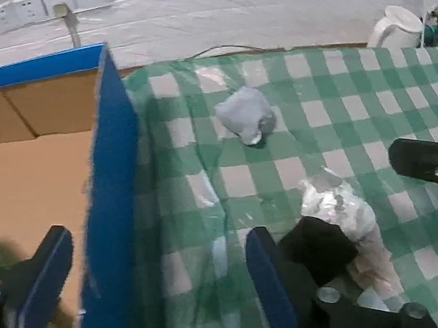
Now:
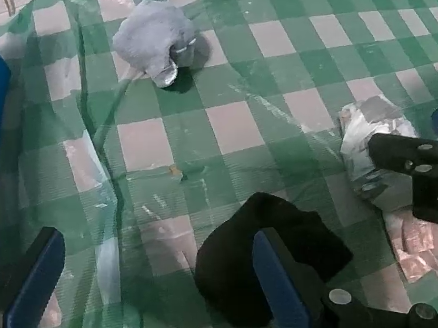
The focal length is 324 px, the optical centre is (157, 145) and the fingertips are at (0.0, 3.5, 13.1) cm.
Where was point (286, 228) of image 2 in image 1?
[319, 238]
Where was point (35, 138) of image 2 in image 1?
[167, 171]
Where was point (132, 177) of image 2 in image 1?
[231, 200]
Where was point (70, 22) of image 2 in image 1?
[179, 91]
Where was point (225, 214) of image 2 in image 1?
[287, 226]
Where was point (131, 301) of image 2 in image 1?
[233, 275]
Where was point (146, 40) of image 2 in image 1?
[243, 114]
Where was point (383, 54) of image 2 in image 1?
[391, 124]
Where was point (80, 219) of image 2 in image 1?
[200, 225]
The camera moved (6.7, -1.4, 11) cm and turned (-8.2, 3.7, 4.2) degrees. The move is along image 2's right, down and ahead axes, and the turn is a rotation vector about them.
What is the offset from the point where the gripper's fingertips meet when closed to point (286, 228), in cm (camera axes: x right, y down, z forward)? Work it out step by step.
Match in image 1: (319, 238)
Lens distortion: too large to triangulate
Depth ≈ 13.5 cm
Right of the camera ≈ 5.9 cm
Down from the camera ≈ 3.7 cm
From the fingertips = (right, down, depth) - fingertips = (5.9, 3.7, 13.5) - (0.0, 3.5, 13.1) = (5.9, 0.2, 0.4) cm
Between the fingers? no
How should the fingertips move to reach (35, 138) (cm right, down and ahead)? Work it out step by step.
Match in image 1: (167, 171)
Lens distortion: small
With the camera's turn undone = (167, 171) rotated by (8.2, -3.7, -4.2) degrees = (146, 125)
Shift in x = 146 - 35 = 111 px
Pixels from centre = 146 - 157 = -11 px
Depth = (focal length × move right - pixels from centre × move ahead) / shift = (324 × 6.7 - (-11) × 11) / 111 = (2170.8 - (-121)) / 111 = 2291.8 / 111 = 20.6 cm
Right of the camera ≈ -8.1 cm
Down from the camera ≈ -0.5 cm
From the fingertips = (right, down, depth) - fingertips = (-8.1, -0.5, 20.6) - (0.0, 3.5, 13.1) = (-8.1, -4.0, 7.5) cm
Between the fingers? no
